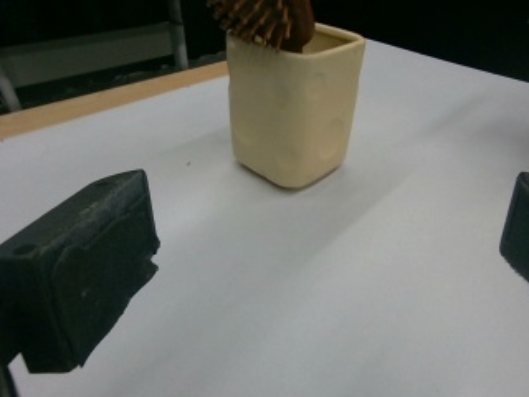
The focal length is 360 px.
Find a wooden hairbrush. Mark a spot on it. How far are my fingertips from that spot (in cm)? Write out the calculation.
Where the fingertips would meet: at (334, 205), depth ≈ 11.2 cm
Wooden hairbrush: at (270, 22), depth ≈ 21.5 cm
Forward = object depth − fingertip depth = 21.5 − 11.2 = 10.3 cm
Right of the fingertips ≈ -2.9 cm
Down from the fingertips ≈ -10.8 cm
Total distance = √(forward² + right² + down²) = √(10.3² + (-2.9)² + (-10.8)²) = 15.2 cm
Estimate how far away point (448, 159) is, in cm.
35.6
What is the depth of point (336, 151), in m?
0.300
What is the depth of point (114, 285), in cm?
7.2
